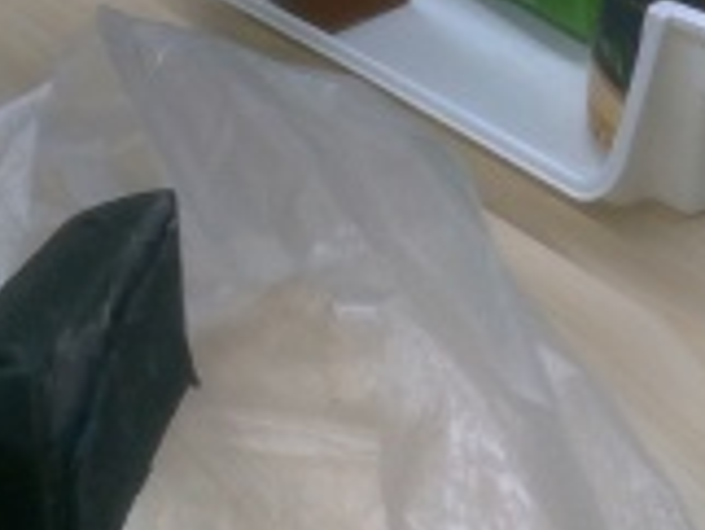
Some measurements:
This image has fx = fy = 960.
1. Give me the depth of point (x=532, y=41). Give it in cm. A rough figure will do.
37 cm
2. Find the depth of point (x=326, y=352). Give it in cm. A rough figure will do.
28 cm
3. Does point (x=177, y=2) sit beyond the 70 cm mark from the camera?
no
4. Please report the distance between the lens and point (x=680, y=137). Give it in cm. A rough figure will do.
26 cm
